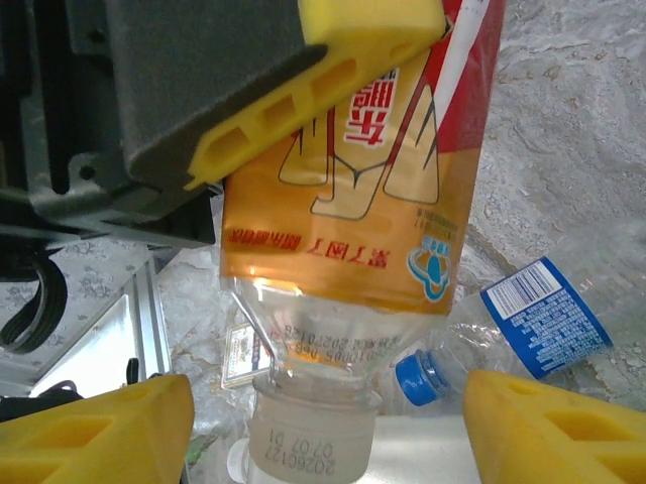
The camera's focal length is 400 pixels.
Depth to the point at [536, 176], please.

11.7 in

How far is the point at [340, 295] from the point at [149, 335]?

19.0 in

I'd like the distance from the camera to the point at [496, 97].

14.2 in

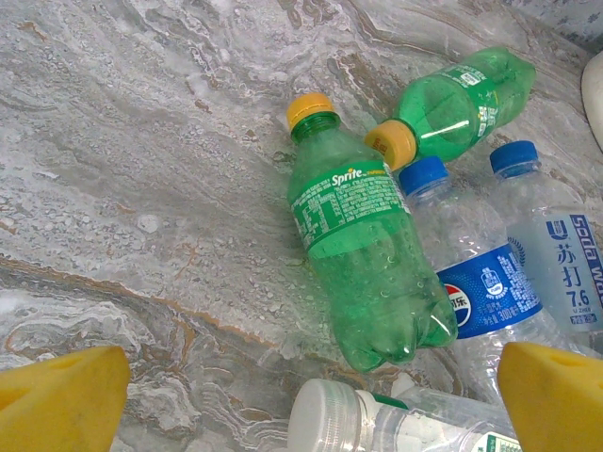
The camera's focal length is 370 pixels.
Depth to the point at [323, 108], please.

8.7 in

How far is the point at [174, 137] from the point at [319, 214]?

3.9 in

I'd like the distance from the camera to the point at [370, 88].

11.4 in

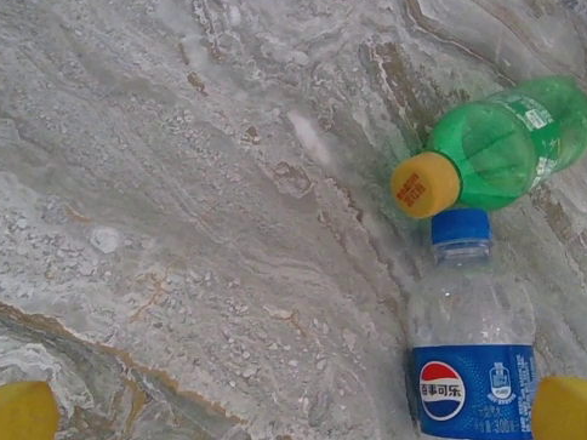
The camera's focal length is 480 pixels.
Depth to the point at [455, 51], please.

12.9 in

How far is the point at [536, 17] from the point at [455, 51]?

5.0 in

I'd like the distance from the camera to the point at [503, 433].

8.1 in

